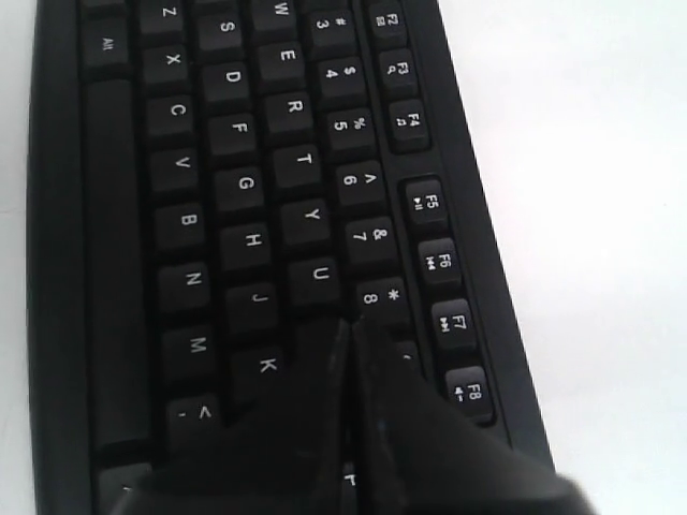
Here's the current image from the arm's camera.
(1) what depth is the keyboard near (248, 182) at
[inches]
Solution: 6.6 in
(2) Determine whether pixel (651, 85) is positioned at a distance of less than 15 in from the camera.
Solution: yes
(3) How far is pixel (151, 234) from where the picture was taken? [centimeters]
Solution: 16.3 cm
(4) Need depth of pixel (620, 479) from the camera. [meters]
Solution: 0.169 m
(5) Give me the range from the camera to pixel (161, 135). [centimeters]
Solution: 17.1 cm
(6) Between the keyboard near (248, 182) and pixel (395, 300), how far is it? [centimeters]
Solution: 5.9 cm
